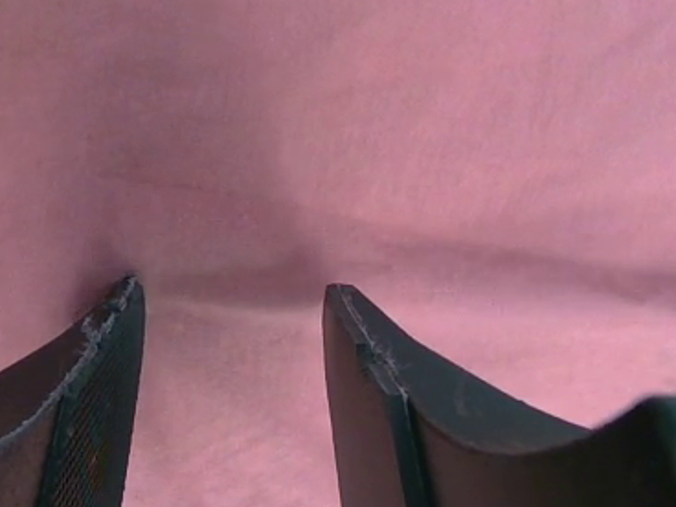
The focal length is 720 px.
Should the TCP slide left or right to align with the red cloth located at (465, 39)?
Right.

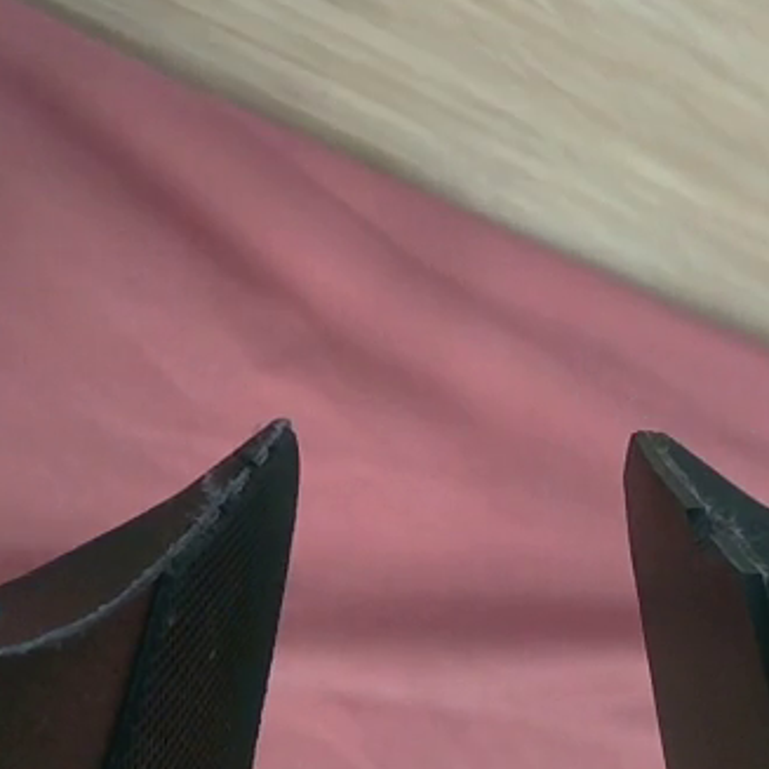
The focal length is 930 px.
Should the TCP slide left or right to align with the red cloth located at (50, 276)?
Left.

